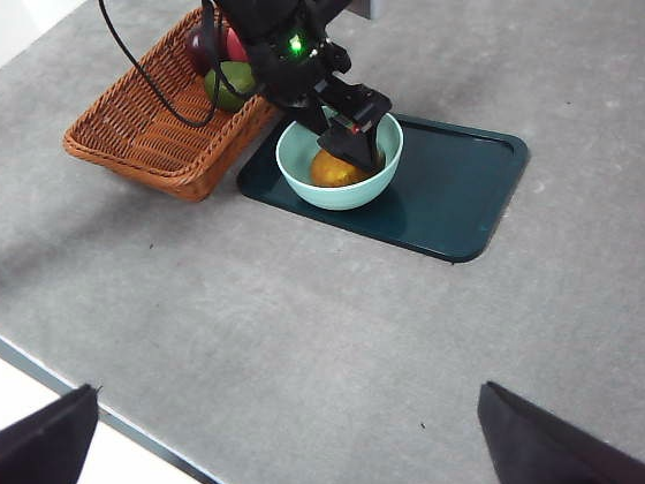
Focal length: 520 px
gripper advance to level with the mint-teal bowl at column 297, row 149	428 mm
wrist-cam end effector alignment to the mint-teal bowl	10 mm right; 1 mm up
